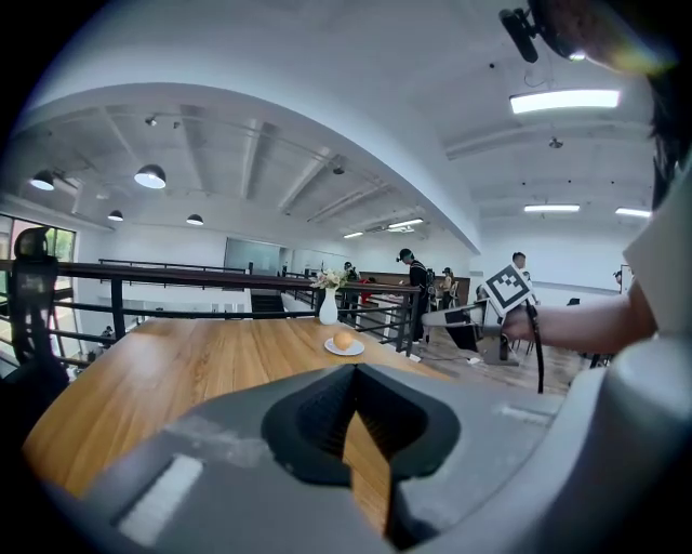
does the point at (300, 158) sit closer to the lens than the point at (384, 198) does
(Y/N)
Y
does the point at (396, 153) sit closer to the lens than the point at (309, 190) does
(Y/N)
Y
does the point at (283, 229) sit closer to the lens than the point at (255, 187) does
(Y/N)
N
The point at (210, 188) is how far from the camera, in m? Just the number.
4.27
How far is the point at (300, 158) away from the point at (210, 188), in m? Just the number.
3.78
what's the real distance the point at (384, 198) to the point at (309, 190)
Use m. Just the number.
2.32
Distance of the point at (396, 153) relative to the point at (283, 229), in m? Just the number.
5.48
